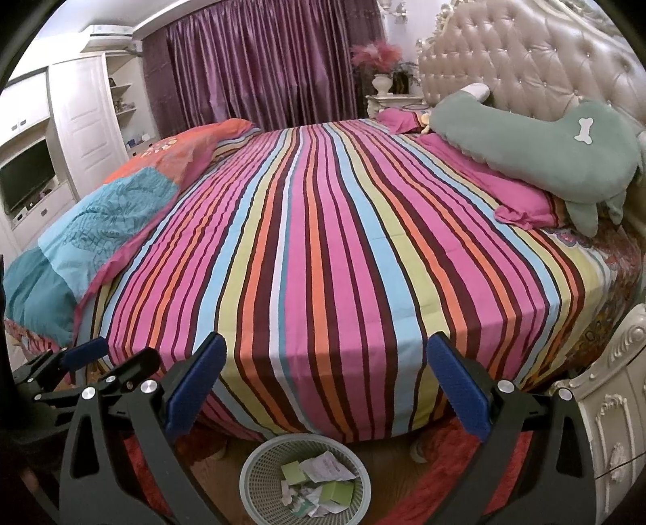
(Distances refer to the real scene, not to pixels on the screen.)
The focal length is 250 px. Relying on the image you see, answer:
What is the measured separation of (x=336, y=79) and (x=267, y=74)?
2.643 feet

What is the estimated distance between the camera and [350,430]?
37.9 cm

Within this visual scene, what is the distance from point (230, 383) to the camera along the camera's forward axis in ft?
0.98

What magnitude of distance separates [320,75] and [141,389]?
3.11 m

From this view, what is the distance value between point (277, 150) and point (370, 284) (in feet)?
2.94

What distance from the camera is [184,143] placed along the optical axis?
834mm

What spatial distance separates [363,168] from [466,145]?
314mm

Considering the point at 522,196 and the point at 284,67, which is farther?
the point at 284,67

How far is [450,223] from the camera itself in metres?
0.42

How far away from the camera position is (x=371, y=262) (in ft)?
1.21

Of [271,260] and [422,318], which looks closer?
[422,318]

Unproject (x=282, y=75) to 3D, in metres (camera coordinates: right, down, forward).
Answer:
(-0.523, -2.166, 2.203)

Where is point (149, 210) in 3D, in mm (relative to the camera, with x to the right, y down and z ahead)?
(-526, -157, 578)

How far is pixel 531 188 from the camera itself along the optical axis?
1.261 feet

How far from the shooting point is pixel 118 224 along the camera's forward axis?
1.546 feet

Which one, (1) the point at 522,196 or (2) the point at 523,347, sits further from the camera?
(1) the point at 522,196

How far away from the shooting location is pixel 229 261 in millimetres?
416
